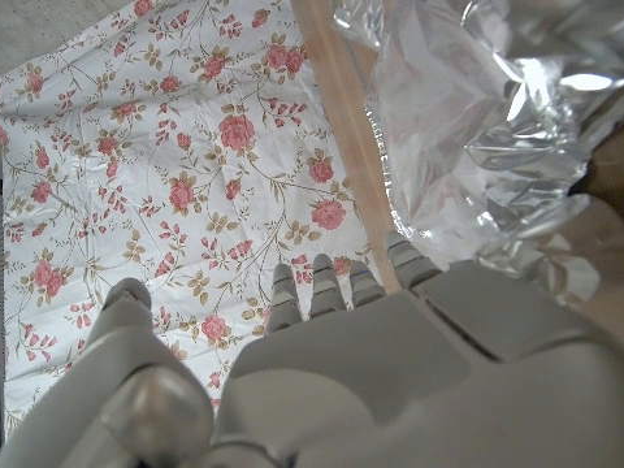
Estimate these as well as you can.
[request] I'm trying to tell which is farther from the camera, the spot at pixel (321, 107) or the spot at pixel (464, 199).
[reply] The more distant is the spot at pixel (321, 107).
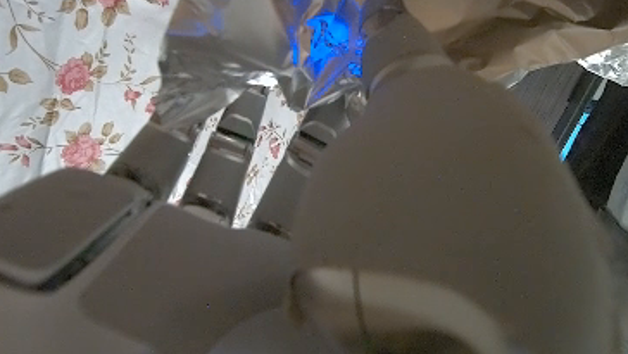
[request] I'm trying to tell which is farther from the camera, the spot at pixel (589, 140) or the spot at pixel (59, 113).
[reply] The more distant is the spot at pixel (589, 140).
